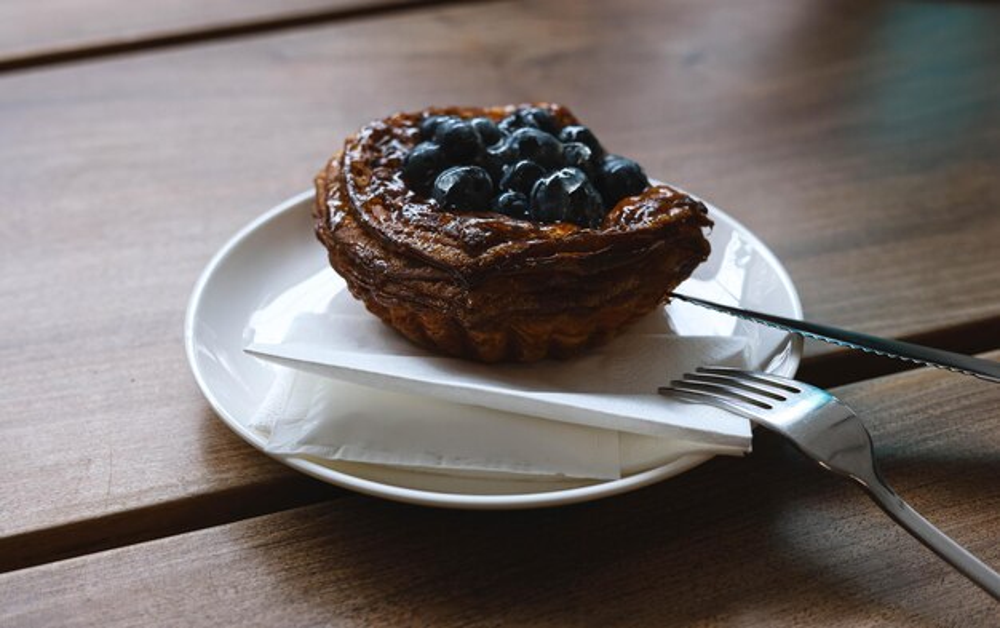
Which one is less deep in the scene, the white ceramic plate or the folded napkin located at column 481, row 400?
the folded napkin

What distance is there between the blueberry located at column 567, row 198 and the dessert with berries located at column 503, row 232? A rough figure will do.
around 22 millimetres

Which is the closer of the two, the fork tine located at column 726, row 393 or the spot at column 323, row 123?
the fork tine located at column 726, row 393

How far is it from the fork tine located at column 726, row 393 over to the white ceramic plate located at column 304, row 254? A rough figure will do.
around 154 millimetres

